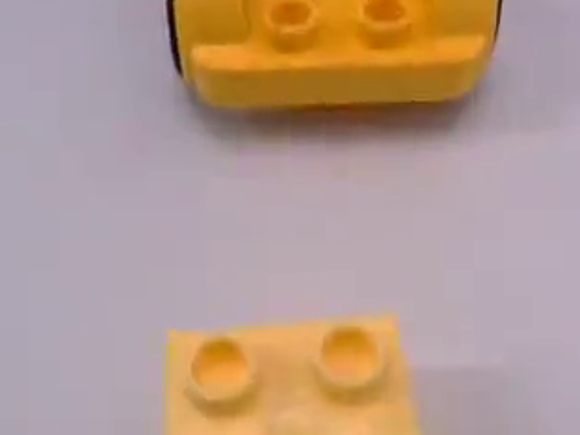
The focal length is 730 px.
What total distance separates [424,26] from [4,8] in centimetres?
9.9

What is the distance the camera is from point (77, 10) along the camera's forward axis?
0.558 ft

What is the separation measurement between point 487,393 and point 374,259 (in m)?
0.030

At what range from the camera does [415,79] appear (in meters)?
0.129

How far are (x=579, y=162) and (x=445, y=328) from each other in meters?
0.046

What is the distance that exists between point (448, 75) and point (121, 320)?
2.77 inches

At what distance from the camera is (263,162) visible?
0.466ft

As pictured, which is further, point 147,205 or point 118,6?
point 118,6

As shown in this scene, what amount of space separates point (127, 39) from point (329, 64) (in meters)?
0.058

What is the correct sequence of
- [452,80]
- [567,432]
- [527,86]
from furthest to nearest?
[527,86] → [452,80] → [567,432]

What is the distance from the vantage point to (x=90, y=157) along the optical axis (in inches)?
5.68

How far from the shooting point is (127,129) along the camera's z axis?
0.148 metres

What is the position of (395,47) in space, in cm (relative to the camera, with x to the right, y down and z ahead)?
(1.8, -2.9, 12.7)

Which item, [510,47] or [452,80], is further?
[510,47]

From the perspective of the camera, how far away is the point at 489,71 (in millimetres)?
154

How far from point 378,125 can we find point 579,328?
0.055m

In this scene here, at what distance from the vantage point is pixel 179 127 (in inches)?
5.84

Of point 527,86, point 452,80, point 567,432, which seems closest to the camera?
point 567,432

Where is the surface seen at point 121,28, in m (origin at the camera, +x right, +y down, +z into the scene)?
(-0.037, -0.042, 0.166)

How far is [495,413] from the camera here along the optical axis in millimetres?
111

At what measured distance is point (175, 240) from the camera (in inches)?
5.20

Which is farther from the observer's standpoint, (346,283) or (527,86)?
(527,86)

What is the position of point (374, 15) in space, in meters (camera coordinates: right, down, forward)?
(0.015, -0.035, 0.131)
